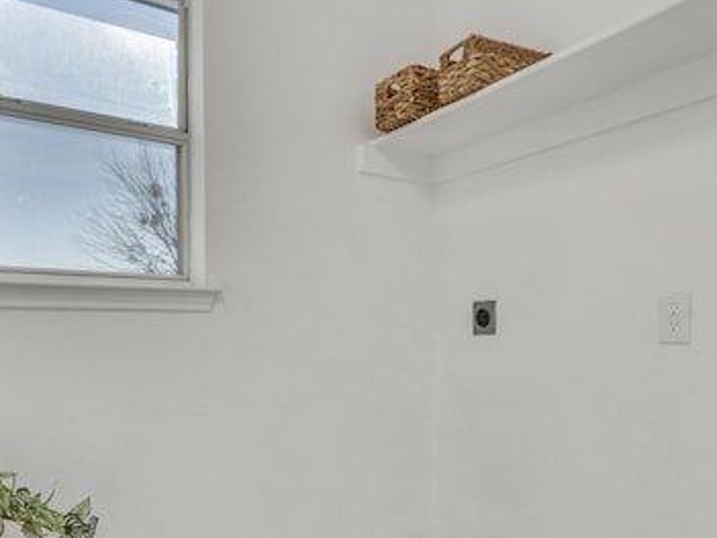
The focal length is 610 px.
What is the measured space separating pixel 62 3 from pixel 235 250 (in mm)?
875

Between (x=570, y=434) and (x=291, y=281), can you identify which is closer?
(x=570, y=434)

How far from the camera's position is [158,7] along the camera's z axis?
2152 millimetres

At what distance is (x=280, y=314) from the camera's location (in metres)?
2.16

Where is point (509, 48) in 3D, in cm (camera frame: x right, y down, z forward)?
(46, -66, 187)

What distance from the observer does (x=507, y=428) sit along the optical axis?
2.09 m

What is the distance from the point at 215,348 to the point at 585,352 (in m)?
1.18

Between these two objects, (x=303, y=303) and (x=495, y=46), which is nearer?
(x=495, y=46)

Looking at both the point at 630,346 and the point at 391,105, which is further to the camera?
the point at 391,105

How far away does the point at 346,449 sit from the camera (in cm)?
225

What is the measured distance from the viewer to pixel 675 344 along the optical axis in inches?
60.8

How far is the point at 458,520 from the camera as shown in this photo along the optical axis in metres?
2.29

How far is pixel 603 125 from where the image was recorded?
5.85 feet

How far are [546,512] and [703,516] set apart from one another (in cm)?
56

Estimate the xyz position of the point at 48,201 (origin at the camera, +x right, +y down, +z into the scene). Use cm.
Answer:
(-89, -19, 192)

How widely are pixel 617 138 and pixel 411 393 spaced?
4.00 ft

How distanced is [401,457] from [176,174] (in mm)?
1311

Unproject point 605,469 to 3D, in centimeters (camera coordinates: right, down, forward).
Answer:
(73, 59, 171)

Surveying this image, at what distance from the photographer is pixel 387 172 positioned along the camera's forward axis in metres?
2.40

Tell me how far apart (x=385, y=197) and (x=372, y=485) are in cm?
110

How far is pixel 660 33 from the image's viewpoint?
1418 millimetres
